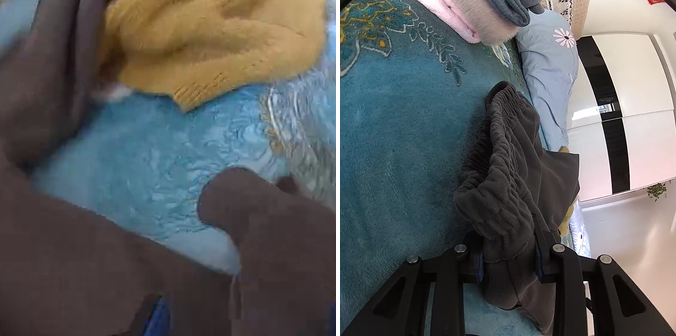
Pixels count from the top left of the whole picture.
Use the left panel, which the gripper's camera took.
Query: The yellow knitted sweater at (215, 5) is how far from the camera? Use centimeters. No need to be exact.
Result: approx. 33 centimeters
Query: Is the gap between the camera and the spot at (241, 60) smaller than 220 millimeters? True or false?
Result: false
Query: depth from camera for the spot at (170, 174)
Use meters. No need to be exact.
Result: approx. 0.27 meters
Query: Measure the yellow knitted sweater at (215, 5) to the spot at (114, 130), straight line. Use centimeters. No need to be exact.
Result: approx. 16 centimeters
